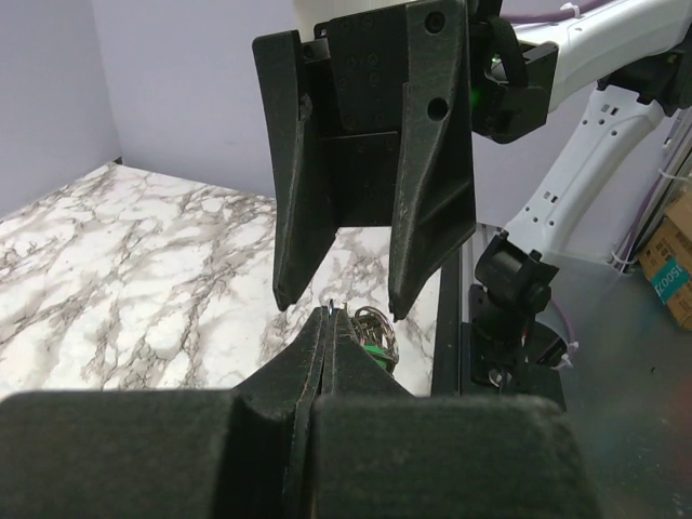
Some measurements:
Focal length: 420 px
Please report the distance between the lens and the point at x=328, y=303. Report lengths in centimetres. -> 60.8
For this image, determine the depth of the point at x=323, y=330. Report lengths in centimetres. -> 11.9
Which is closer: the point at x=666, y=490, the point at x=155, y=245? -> point at x=666, y=490
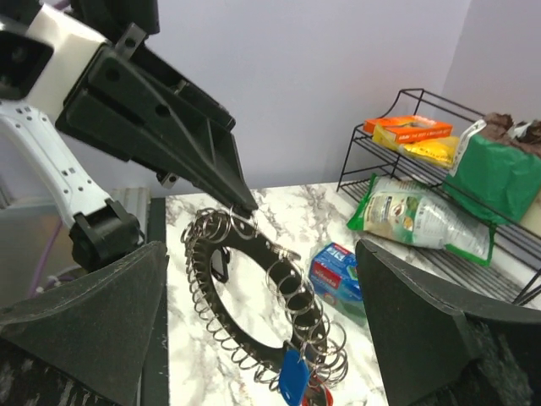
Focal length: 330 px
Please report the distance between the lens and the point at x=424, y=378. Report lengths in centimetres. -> 8.2
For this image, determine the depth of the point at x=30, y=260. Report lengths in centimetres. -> 58.0
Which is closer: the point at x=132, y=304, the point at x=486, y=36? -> point at x=132, y=304
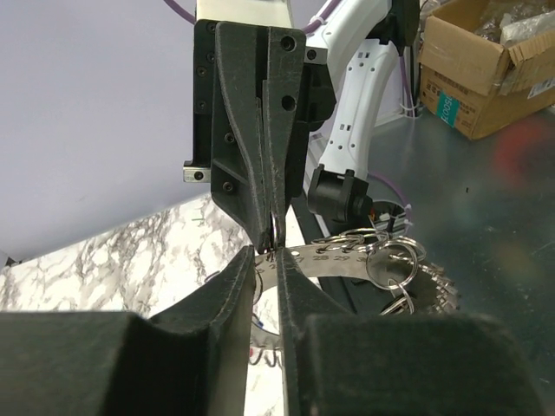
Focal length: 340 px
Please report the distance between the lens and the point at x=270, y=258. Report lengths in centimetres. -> 15.5
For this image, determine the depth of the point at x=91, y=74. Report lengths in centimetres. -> 60.8
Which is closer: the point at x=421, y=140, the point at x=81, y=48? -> point at x=81, y=48
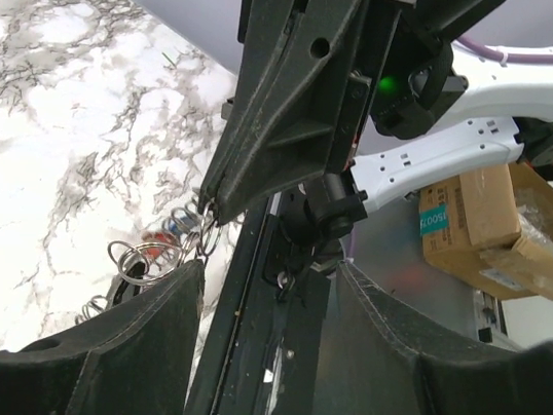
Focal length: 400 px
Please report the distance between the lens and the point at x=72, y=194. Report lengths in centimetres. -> 44.8
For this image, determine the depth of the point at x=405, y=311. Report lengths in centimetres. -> 9.3
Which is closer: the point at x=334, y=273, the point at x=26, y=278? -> point at x=26, y=278
